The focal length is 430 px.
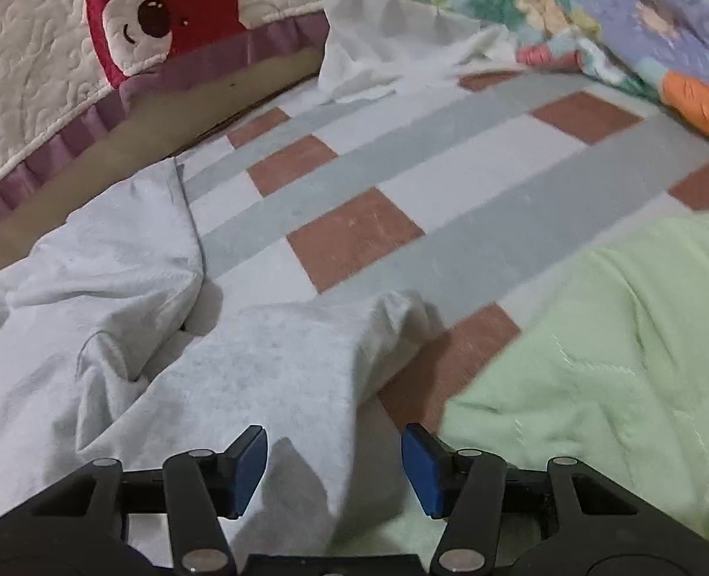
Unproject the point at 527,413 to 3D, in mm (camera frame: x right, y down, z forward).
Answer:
(56, 39, 129)

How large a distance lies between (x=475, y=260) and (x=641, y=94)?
0.227 m

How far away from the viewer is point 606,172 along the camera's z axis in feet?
0.767

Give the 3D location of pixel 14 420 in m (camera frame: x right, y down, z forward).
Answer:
(-0.275, 0.100, 0.265)

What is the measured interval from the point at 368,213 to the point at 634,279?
176 millimetres

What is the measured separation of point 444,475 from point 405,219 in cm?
18.9

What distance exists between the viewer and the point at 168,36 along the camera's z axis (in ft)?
1.303

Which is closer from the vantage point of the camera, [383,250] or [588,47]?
[383,250]

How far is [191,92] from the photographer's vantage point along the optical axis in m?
0.473

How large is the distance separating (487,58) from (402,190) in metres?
0.221

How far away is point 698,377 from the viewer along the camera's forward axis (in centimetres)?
10.4

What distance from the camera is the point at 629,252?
13.8 centimetres

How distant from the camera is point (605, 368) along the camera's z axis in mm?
118

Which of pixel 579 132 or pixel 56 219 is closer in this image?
pixel 579 132

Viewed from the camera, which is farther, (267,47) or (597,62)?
(267,47)

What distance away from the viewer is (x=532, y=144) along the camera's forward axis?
27.3 centimetres

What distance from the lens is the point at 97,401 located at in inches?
7.22

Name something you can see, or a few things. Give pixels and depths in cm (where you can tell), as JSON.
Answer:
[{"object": "sleeve", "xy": [297, 364]}, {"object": "bear quilt", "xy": [17, 49], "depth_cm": 34.3}, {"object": "checked bed sheet", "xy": [355, 236], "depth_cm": 26.6}, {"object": "green blanket", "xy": [630, 376], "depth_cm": 11.3}]
